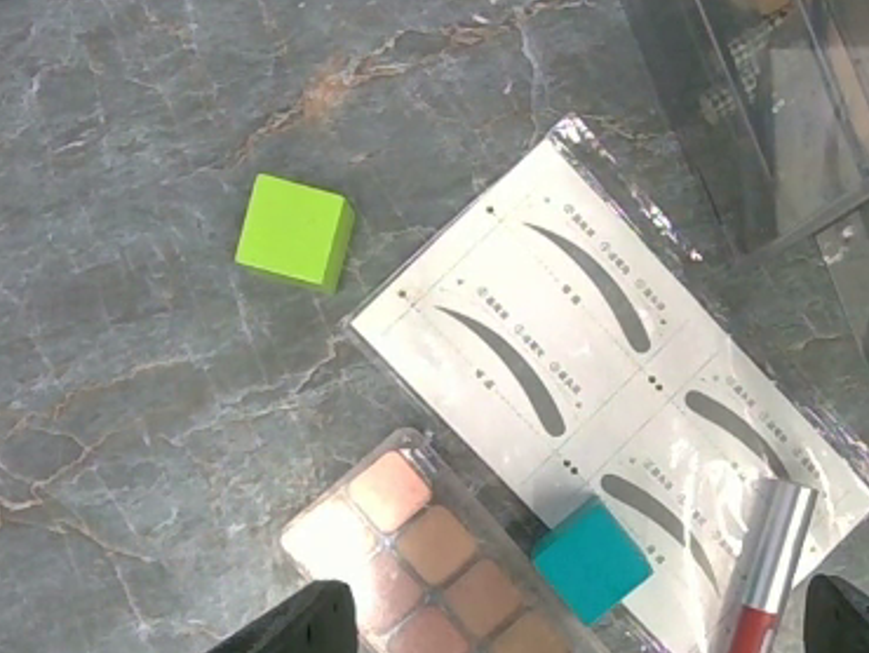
(1) If the arm must stay on the far side of the green cube at 299,214 from the teal cube at 590,560, which side of the green cube at 299,214 should it be on, right or left?
A: left
B: right
Solution: A: left
(2) Using only one horizontal arrow key, which one, left or right, walks a crosshair from the teal cube at 590,560 onto the green cube at 299,214?
A: right
B: left
Solution: B: left
